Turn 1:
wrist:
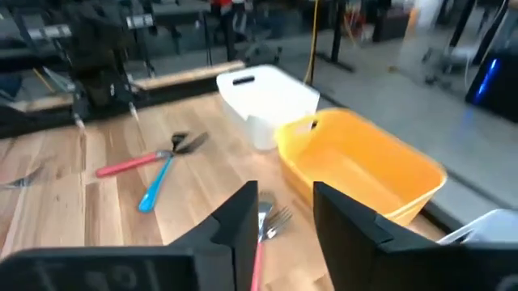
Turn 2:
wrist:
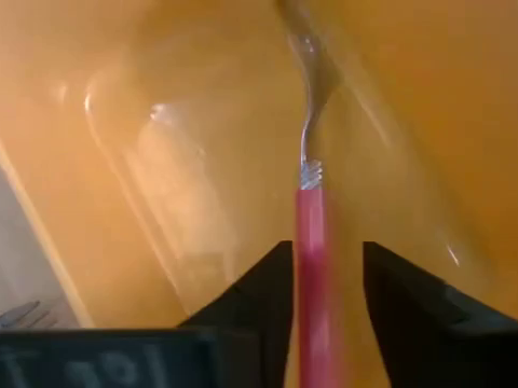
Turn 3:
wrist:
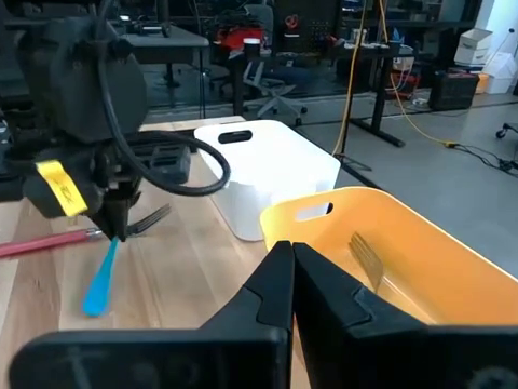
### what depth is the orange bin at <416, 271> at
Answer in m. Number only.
0.33

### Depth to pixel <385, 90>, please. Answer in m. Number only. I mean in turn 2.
0.14

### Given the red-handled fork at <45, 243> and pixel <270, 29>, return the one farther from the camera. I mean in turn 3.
pixel <270, 29>

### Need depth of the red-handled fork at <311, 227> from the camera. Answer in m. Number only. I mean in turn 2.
0.12

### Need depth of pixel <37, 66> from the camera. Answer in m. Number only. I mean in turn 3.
0.22

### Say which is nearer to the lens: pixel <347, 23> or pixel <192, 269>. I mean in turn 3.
pixel <192, 269>

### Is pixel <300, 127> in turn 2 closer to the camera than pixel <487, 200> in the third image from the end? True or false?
true

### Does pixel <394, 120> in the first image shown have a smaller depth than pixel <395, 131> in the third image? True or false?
true

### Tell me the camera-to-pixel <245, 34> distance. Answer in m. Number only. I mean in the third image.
2.46

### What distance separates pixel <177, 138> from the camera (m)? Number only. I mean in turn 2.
0.15

